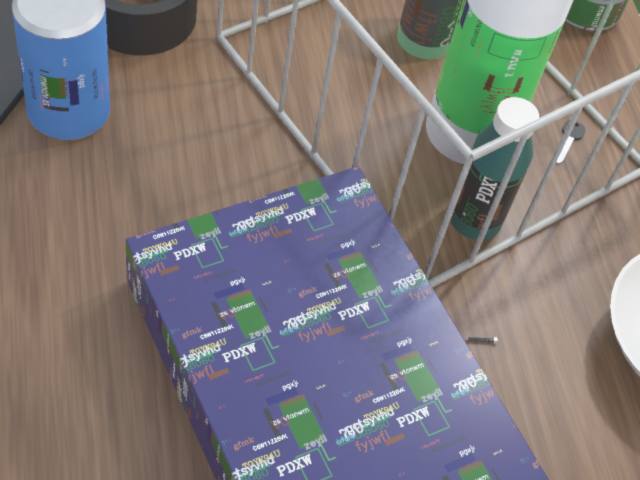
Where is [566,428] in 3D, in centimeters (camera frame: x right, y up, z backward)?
(17.7, -13.5, -79.8)

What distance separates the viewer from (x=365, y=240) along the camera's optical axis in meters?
0.80

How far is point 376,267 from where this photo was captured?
788mm

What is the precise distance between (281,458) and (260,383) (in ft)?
0.18

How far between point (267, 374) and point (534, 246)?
0.27 meters

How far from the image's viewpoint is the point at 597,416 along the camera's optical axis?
0.81 meters

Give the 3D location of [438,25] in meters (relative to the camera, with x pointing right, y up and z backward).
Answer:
(0.102, 0.184, -0.954)

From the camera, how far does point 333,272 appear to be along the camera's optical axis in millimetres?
781

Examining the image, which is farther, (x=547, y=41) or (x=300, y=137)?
(x=300, y=137)

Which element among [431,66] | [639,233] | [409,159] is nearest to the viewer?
[409,159]

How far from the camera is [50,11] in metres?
0.80

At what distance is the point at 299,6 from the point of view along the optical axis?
1.00 meters

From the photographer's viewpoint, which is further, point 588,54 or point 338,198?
point 588,54

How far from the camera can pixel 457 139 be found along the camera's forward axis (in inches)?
28.17

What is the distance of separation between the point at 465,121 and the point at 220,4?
23.0 centimetres

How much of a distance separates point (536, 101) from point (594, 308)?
211 mm

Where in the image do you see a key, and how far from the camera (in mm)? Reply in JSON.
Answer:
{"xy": [574, 136], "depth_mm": 954}

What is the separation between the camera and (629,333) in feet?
2.75
